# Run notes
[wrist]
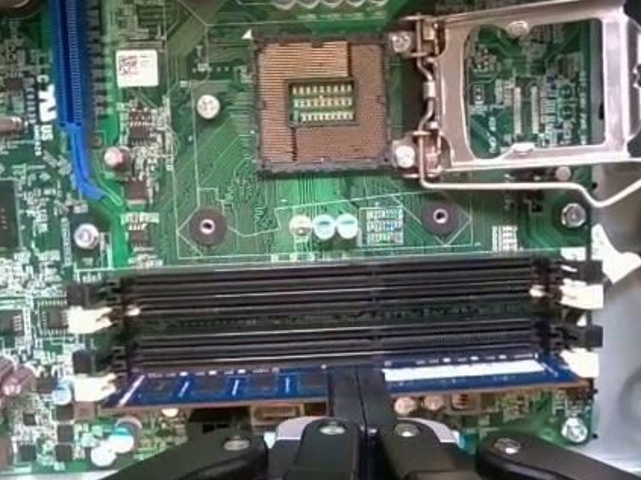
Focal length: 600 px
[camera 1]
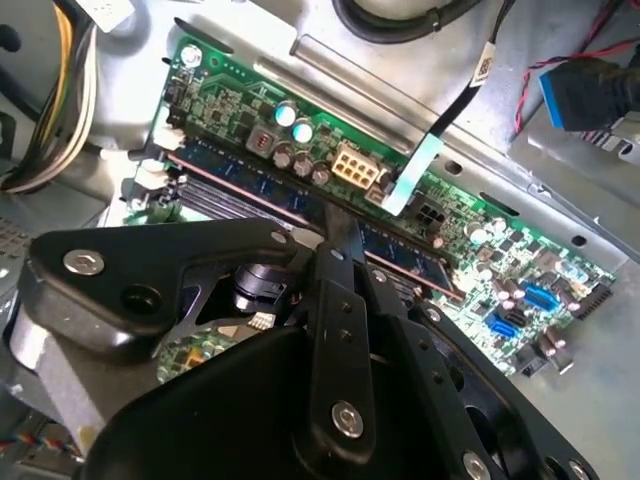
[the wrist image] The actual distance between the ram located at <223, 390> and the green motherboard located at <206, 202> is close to 5.9 centimeters.
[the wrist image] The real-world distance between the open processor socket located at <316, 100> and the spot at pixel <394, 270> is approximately 5.9 centimeters.
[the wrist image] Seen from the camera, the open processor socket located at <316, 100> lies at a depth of 18.7 centimeters.
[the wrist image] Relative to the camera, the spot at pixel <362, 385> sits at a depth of 16.3 centimeters.
